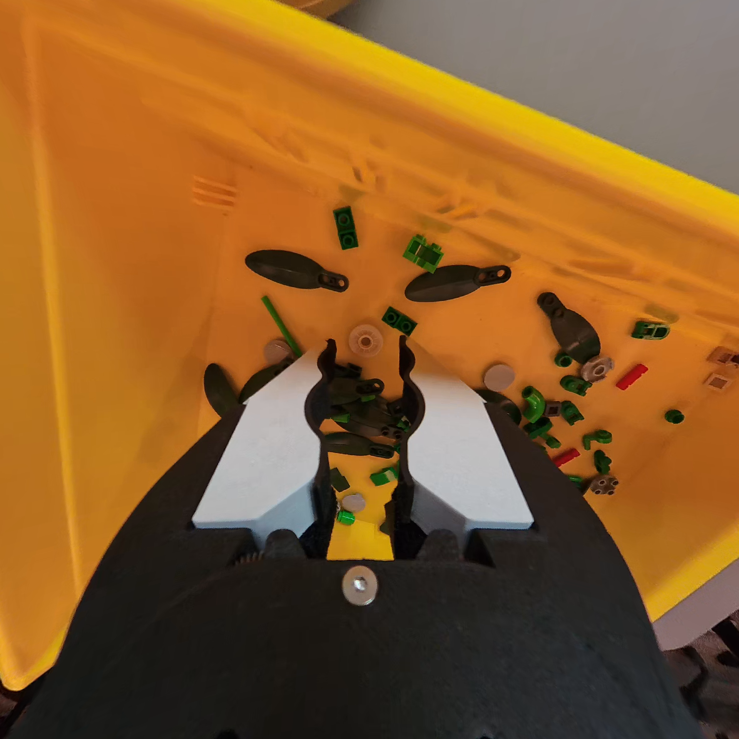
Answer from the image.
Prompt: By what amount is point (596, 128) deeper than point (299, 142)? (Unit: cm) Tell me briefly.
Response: Just about 5.1cm.

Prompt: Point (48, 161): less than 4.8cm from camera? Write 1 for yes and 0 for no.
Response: 0

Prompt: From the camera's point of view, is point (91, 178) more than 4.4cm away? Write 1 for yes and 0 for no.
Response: 1

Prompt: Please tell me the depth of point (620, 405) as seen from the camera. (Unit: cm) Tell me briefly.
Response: 17.1cm, roughly.

